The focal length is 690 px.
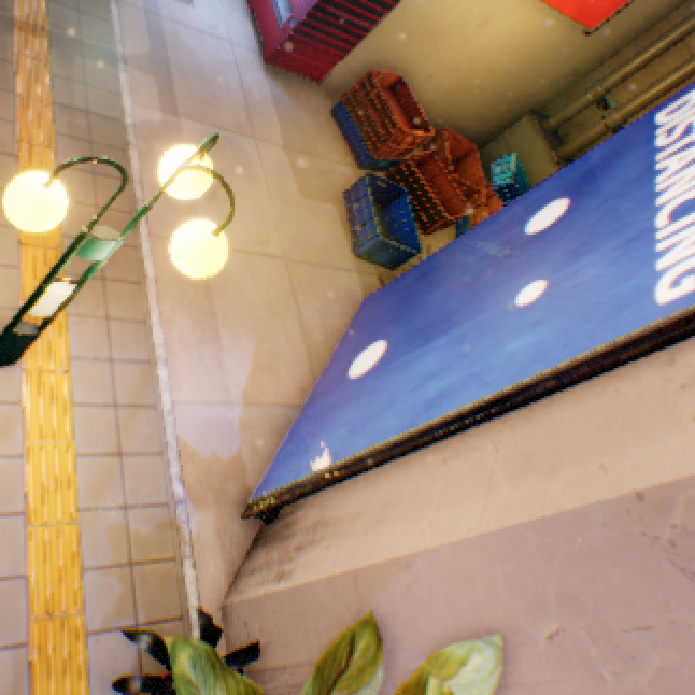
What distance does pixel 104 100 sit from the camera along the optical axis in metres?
5.91

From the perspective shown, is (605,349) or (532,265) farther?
(532,265)

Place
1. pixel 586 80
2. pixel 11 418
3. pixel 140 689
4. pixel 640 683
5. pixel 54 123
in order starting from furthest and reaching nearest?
1. pixel 586 80
2. pixel 54 123
3. pixel 11 418
4. pixel 140 689
5. pixel 640 683

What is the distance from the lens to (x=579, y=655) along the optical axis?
313 cm

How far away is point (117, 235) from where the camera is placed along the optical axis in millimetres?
3318

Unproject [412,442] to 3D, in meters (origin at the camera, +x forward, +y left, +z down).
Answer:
(4.10, -0.32, 0.49)

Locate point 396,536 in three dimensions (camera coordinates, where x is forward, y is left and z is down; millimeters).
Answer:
(3923, -214, 947)

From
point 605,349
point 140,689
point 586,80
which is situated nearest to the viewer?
point 605,349

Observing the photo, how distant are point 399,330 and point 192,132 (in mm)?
2956

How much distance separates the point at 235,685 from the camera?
3613 mm

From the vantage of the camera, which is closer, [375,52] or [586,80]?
[375,52]

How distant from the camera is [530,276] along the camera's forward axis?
14.8 ft

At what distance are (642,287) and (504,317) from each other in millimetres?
955

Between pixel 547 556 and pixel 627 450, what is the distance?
1.79 ft

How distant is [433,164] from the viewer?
8.86 meters

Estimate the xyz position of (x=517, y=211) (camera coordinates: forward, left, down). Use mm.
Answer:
(5587, -1283, -1097)

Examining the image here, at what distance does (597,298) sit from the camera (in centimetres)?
373

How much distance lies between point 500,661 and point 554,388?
1182mm

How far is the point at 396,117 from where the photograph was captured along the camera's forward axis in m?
8.34

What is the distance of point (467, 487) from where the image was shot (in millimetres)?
3787

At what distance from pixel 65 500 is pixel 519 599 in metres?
2.69

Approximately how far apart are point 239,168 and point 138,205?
1460mm

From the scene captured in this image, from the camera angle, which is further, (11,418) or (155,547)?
(155,547)
